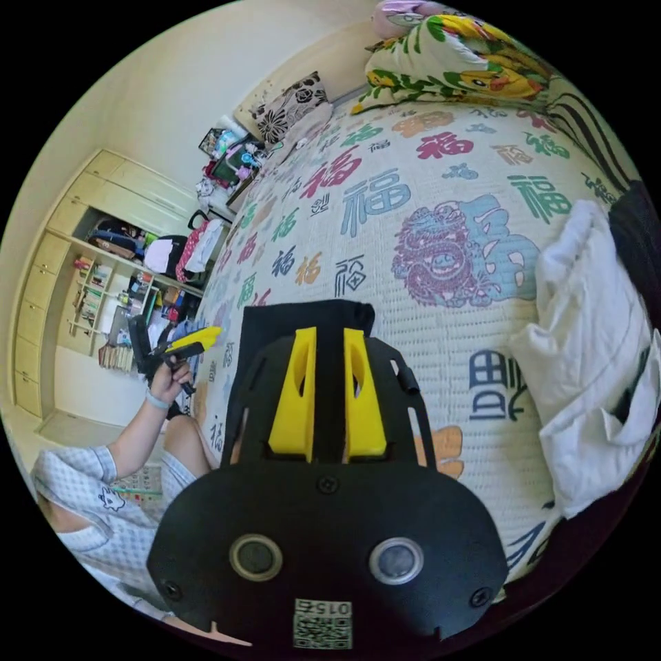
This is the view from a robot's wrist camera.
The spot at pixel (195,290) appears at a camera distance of 202.3 cm.
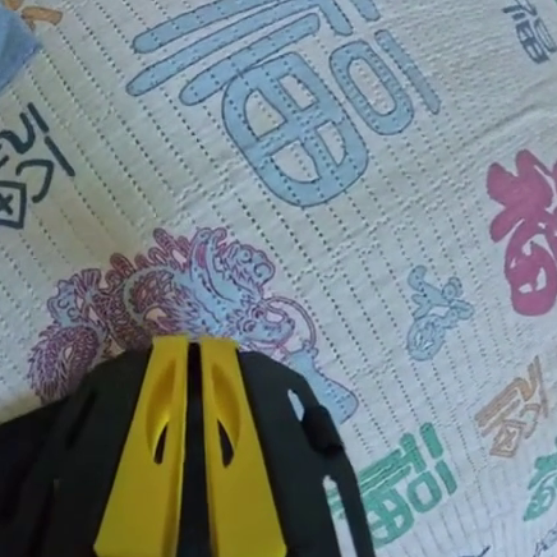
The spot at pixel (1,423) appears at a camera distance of 14.6 cm.
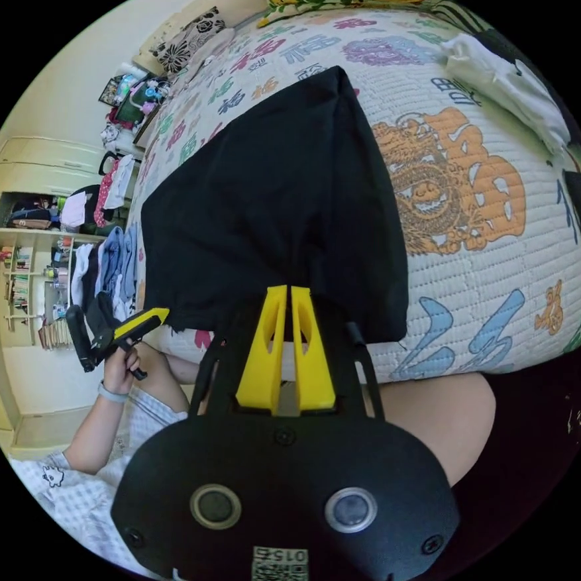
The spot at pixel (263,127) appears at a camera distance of 19.2 cm.
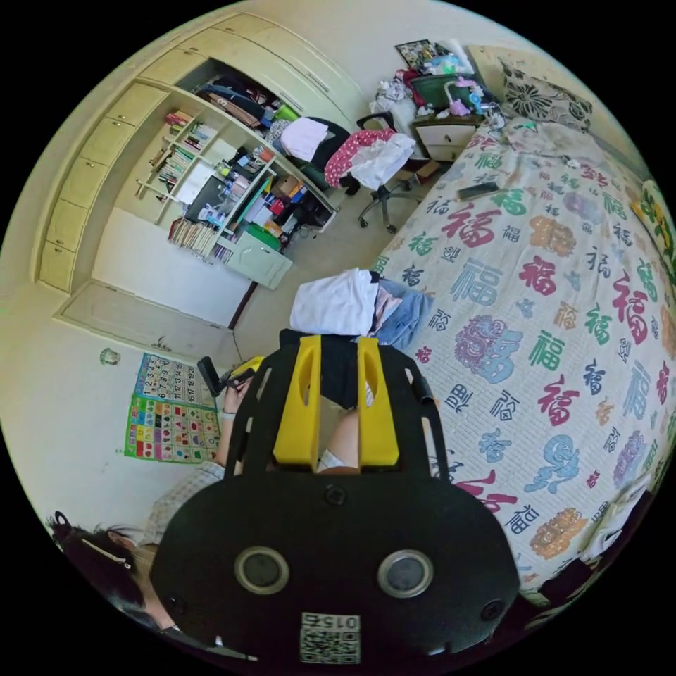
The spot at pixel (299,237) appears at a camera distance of 221.2 cm.
